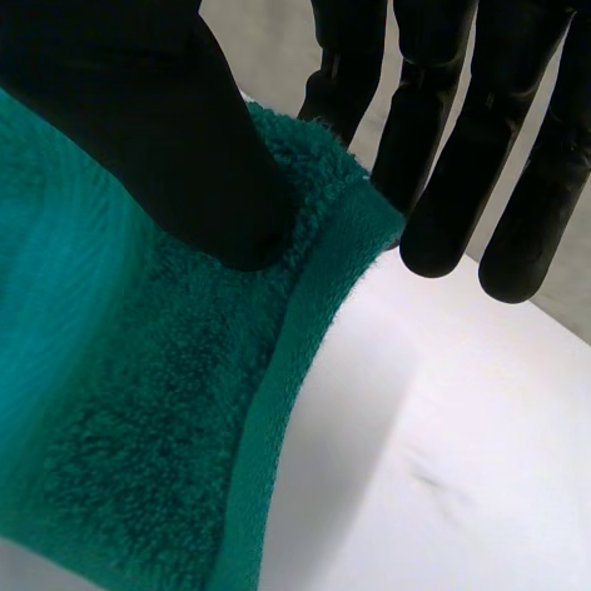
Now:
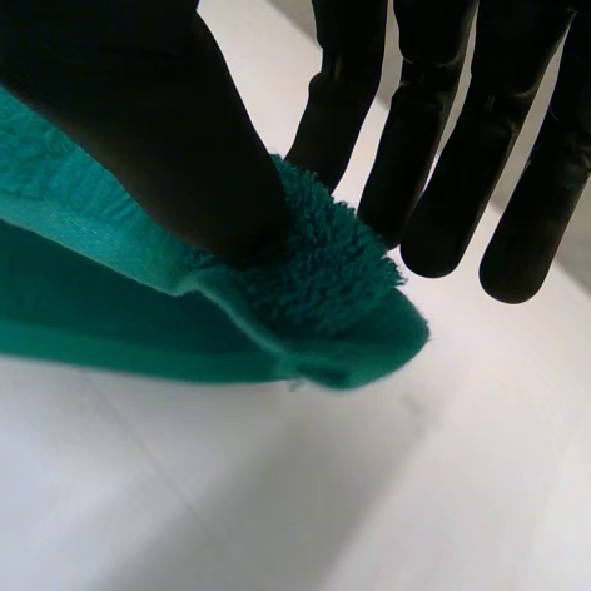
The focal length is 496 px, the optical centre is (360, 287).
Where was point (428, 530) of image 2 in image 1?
out of view
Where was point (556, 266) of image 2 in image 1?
hidden
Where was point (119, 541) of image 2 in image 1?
out of view
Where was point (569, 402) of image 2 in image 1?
[564, 428]
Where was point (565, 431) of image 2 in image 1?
[574, 464]
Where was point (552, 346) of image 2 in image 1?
[526, 366]
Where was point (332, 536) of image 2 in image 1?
out of view
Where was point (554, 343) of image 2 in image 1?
[526, 363]
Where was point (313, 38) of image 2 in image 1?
hidden
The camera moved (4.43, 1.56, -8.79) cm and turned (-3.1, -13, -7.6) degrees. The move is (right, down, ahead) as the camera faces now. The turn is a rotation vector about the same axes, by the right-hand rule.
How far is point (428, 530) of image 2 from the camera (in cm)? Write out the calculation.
Match in image 1: out of view, so can't triangulate
Depth ≈ 28.2 cm
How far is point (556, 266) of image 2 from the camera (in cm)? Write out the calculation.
Match in image 1: hidden, so can't triangulate
Depth ≈ 63.5 cm
